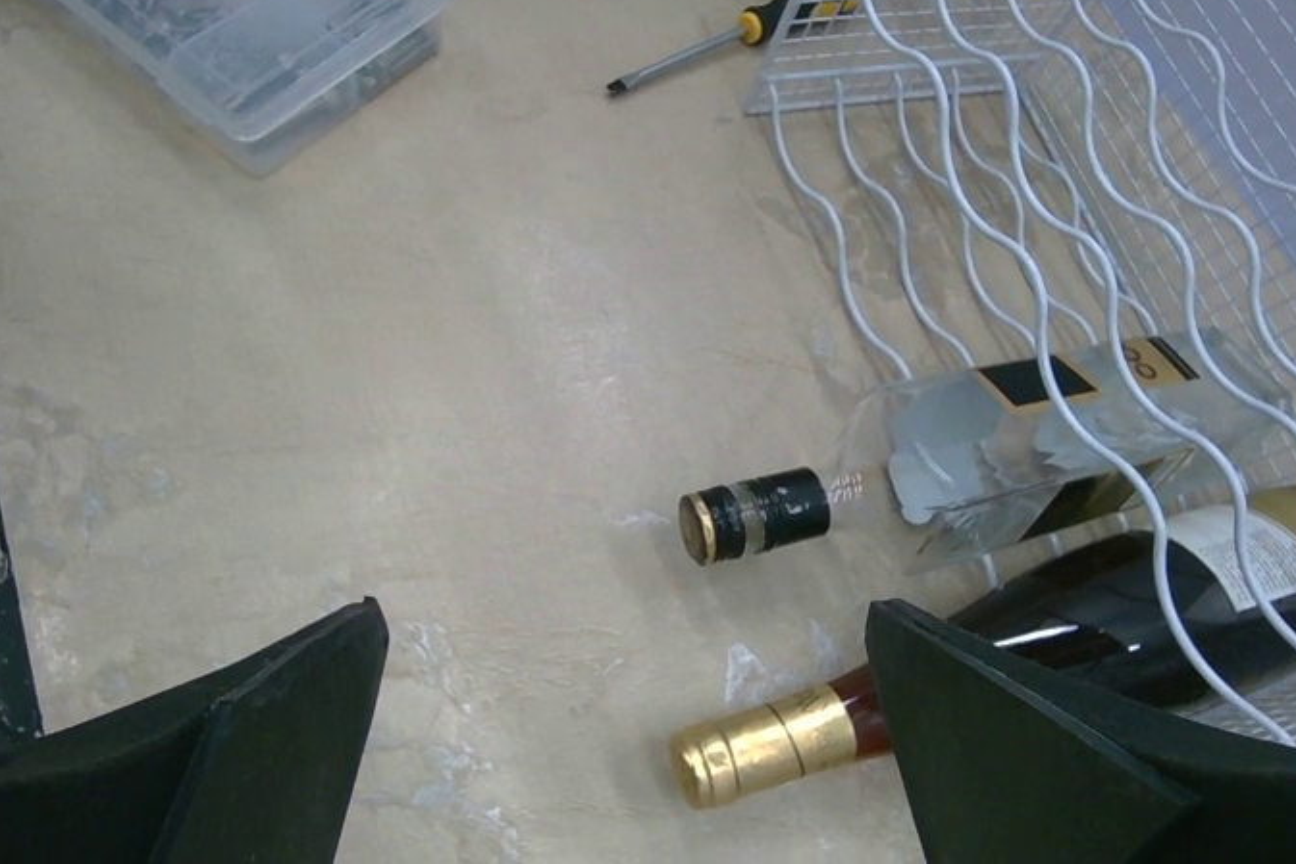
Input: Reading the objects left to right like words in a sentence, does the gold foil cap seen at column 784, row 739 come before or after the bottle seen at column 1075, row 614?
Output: Before
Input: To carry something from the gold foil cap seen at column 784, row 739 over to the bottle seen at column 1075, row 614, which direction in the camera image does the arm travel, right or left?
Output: Right
